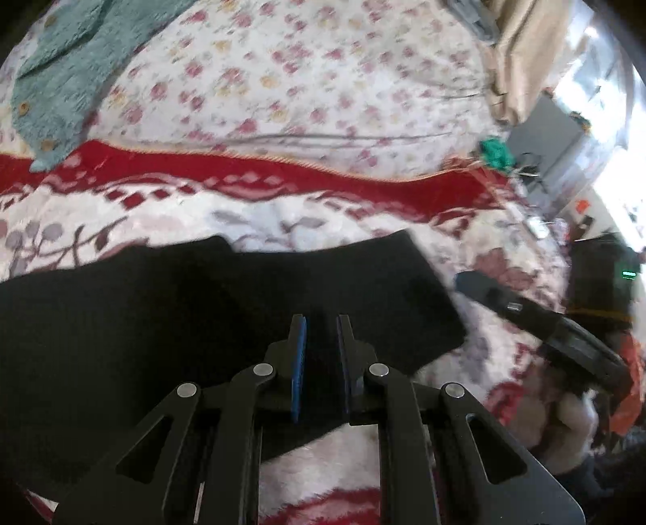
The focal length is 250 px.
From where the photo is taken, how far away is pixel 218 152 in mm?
328

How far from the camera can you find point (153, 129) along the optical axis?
260 mm

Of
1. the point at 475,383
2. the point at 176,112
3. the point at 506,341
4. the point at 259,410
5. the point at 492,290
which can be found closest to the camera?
the point at 259,410

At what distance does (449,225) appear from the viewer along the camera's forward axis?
45.7cm

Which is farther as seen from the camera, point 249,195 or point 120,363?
point 249,195

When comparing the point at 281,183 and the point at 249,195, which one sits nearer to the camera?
the point at 249,195

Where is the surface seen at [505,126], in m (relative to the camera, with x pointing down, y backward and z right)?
(-0.459, -0.556, 0.617)

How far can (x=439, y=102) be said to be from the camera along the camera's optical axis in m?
0.461

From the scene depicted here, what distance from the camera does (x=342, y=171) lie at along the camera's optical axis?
1.428 feet

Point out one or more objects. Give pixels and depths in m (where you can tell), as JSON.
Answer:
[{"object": "beige curtain", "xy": [521, 60]}, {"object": "teal fuzzy cardigan", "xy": [60, 80]}, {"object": "floral bedsheet", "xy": [303, 80], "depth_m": 0.322}]

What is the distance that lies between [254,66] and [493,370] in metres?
0.548

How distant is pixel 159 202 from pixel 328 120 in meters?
0.295

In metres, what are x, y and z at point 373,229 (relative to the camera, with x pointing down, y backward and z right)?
(-0.045, -0.319, 0.070)

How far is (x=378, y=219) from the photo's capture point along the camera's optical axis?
0.347 m

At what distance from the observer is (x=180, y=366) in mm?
101

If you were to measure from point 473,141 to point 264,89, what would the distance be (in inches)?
22.12

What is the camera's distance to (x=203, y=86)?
26.1cm

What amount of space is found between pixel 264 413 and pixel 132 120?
0.396 metres
